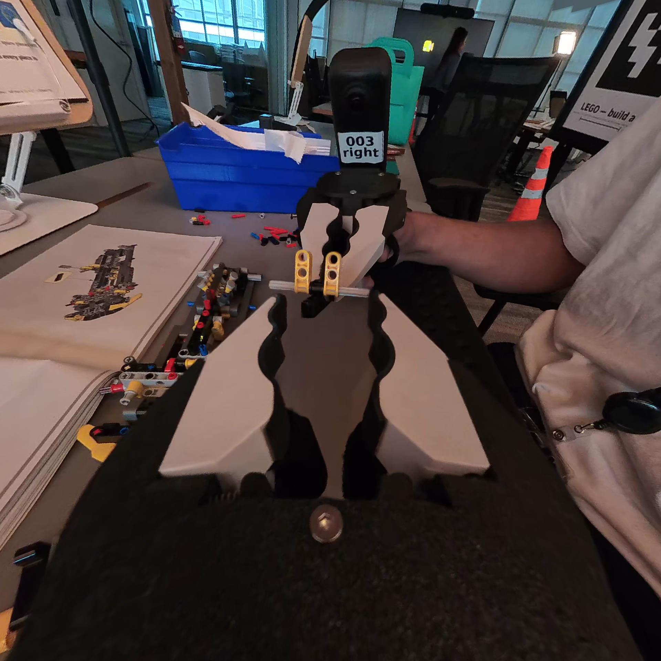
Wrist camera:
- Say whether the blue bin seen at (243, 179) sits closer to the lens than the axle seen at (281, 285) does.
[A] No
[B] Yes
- A
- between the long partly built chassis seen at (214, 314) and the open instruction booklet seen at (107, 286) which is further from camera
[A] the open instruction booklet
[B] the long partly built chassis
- A
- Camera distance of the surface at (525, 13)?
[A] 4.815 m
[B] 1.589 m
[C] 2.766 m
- A
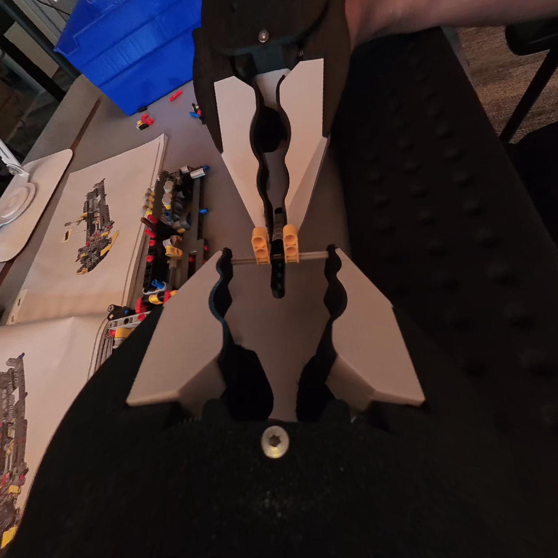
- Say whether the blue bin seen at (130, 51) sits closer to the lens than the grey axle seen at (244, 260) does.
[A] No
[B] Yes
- A
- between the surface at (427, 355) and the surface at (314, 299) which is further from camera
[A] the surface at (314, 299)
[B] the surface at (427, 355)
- A
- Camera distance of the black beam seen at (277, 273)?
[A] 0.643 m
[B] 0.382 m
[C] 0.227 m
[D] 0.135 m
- D
